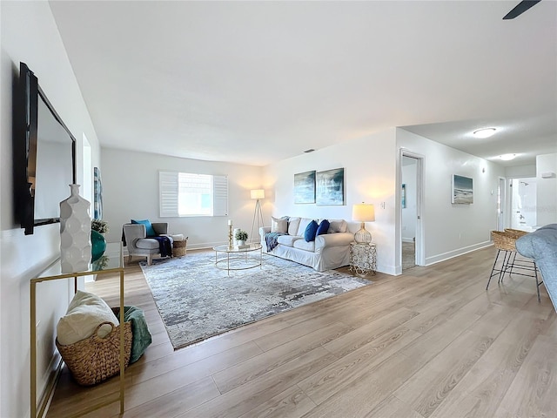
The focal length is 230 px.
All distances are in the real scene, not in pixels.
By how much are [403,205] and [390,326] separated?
637 centimetres

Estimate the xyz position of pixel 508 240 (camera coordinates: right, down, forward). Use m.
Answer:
(2.95, 0.41, 2.99)

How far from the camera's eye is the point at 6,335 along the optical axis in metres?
0.92

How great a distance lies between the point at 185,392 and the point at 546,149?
7.77 metres

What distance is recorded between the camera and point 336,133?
4113mm

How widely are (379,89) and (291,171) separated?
3.74m

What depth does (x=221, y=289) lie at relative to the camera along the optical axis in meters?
3.11

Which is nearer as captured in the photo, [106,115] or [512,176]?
[106,115]

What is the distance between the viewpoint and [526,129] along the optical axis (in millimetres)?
3857

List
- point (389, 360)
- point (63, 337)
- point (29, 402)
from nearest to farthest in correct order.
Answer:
point (29, 402)
point (63, 337)
point (389, 360)

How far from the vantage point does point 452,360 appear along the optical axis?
167 cm

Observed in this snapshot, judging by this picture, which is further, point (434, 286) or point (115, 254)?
point (434, 286)

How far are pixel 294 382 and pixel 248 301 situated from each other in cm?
132

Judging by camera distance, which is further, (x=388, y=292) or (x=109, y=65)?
(x=388, y=292)

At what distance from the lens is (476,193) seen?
5.79 metres

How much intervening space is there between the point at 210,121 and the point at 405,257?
4794 millimetres

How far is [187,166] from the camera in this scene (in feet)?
20.1

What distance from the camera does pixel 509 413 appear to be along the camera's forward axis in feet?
4.10

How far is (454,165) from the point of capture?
200 inches

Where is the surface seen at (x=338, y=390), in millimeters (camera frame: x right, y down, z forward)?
(364, 1091, 1403)

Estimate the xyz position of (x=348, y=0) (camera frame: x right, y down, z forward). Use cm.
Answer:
(43, -129, 144)

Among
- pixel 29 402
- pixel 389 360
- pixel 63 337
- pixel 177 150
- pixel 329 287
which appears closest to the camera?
pixel 29 402

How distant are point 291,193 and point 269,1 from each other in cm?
485
